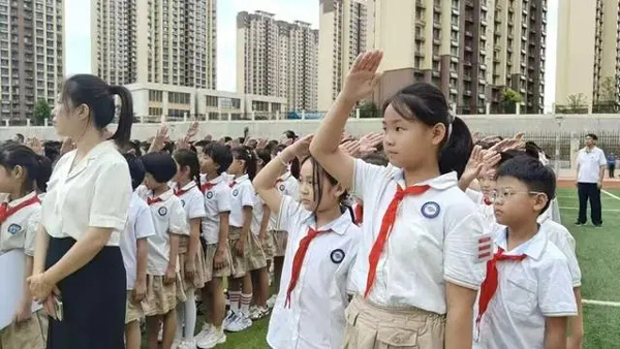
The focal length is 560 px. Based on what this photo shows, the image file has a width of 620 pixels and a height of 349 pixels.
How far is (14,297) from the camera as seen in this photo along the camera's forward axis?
106 inches

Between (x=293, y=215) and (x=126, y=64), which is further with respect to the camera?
(x=126, y=64)

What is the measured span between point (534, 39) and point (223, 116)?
38.9 metres

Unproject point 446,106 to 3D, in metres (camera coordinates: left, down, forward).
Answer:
(-0.40, -0.20, 1.65)

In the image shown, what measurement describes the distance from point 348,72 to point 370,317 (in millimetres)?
728

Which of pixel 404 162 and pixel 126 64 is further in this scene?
pixel 126 64

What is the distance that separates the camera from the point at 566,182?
18.7 meters

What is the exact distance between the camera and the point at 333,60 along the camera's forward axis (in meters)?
70.2

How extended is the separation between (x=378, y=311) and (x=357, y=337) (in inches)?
4.5

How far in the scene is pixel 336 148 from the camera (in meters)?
1.83

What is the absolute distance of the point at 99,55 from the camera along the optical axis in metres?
67.1

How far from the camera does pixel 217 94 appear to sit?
208 ft

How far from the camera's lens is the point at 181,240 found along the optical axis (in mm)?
3725

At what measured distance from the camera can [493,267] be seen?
2082 millimetres

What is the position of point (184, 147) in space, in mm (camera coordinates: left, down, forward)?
(966, -211, 4344)

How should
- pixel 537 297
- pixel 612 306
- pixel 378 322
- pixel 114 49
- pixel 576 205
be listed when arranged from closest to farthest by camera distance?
pixel 378 322
pixel 537 297
pixel 612 306
pixel 576 205
pixel 114 49

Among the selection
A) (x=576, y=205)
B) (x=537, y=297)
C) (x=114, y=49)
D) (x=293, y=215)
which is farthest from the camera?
(x=114, y=49)

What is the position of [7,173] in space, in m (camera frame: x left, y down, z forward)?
(1.49, 0.00, 2.78)

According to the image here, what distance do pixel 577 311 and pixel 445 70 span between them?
53.5 metres

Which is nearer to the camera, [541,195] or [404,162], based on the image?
[404,162]

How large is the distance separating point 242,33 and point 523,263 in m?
79.3

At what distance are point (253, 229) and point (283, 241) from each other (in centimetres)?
50

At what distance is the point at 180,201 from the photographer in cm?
354
